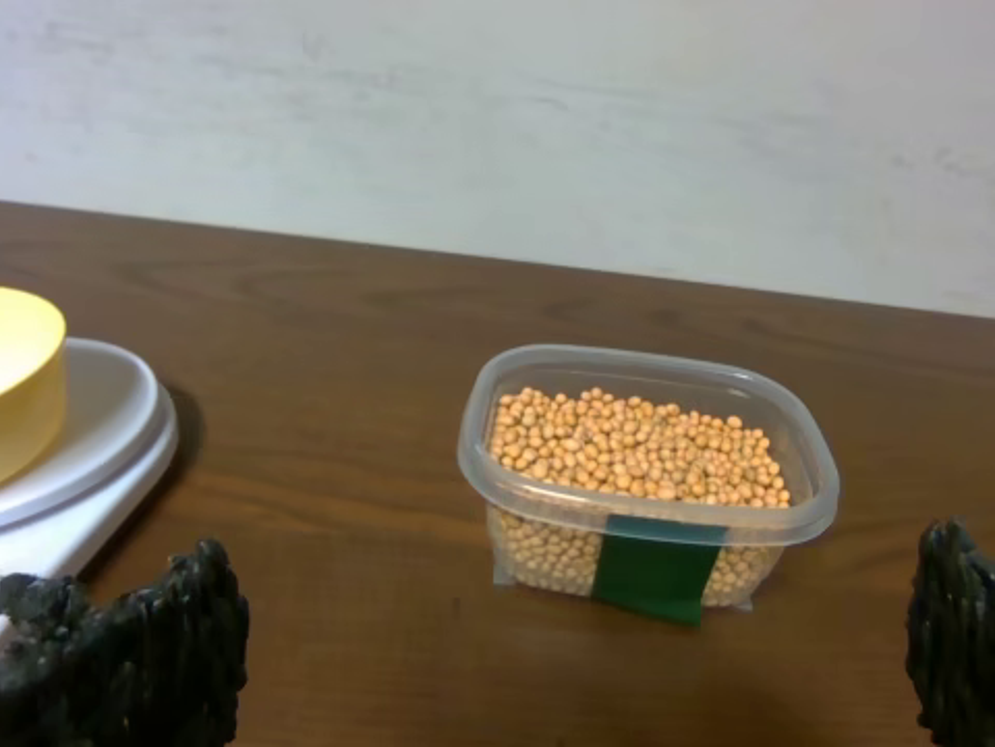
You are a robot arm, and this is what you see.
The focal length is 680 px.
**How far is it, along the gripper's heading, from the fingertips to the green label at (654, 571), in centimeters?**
around 14.4 cm

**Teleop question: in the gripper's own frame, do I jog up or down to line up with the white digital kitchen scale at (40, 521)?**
down

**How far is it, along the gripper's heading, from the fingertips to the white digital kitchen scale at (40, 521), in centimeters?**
around 14.4 cm

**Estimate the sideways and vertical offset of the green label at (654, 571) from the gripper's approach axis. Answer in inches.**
right: 1.4 in; down: 4.6 in

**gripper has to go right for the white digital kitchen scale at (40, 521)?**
no

